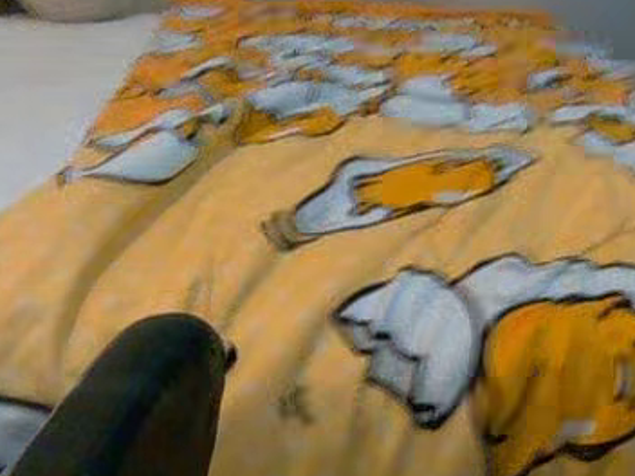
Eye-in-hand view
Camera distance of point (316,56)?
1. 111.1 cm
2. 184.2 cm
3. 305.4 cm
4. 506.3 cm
1

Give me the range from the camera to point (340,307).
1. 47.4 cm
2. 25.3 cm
1

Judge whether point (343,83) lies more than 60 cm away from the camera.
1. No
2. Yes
2

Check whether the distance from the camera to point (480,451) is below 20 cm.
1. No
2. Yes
1

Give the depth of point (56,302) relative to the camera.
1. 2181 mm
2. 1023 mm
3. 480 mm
3

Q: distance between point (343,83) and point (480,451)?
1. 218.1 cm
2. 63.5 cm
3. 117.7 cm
2

